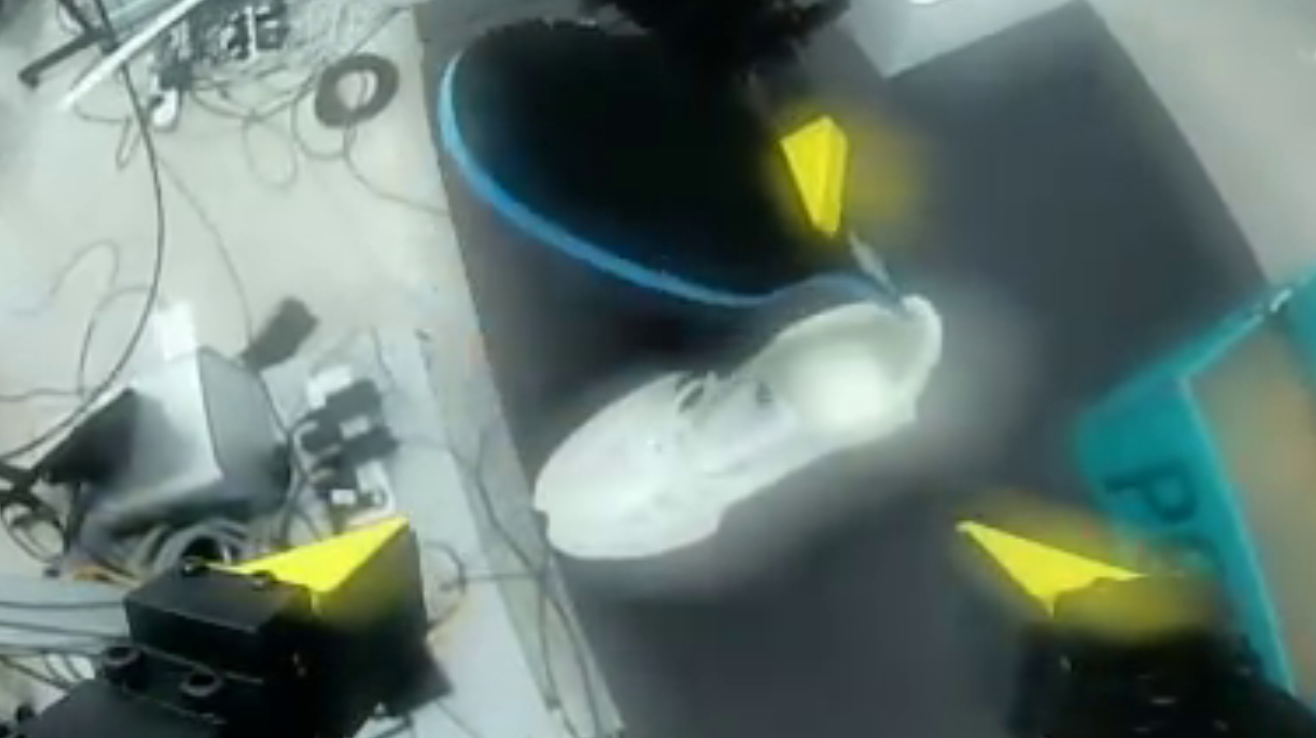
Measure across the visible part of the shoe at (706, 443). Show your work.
True span ≈ 28.3 cm
Edge pixels: (546, 534), (936, 314)
Span in the image = √((936 − 546)² + (534 − 314)²) = 448 px
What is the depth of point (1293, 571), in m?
0.47
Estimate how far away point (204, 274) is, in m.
1.36
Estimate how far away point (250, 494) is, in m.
0.99
